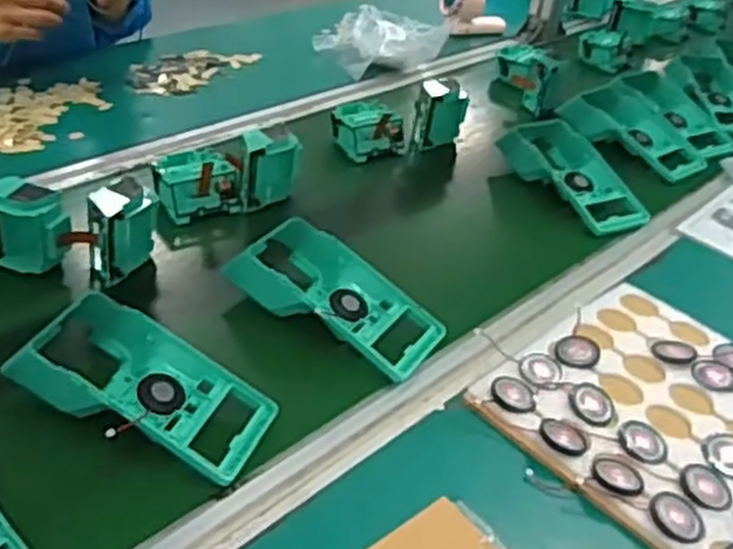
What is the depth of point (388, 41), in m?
1.20
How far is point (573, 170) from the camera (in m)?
0.92
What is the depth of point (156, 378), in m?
0.56
